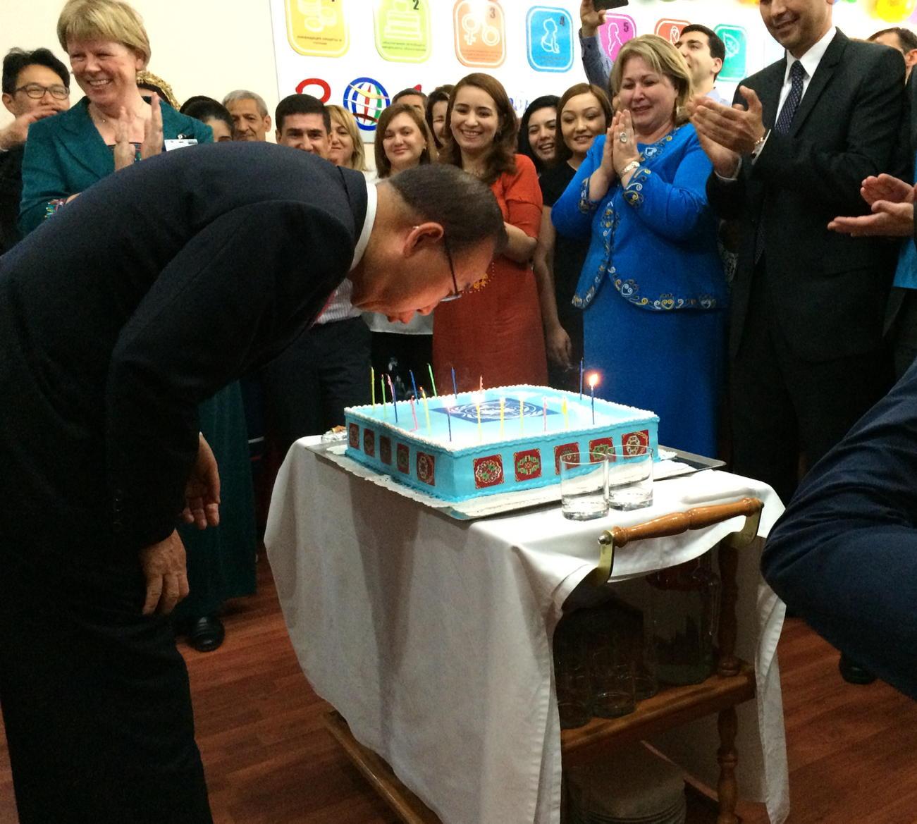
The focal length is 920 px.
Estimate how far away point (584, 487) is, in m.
1.48
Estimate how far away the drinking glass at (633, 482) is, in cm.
151.7
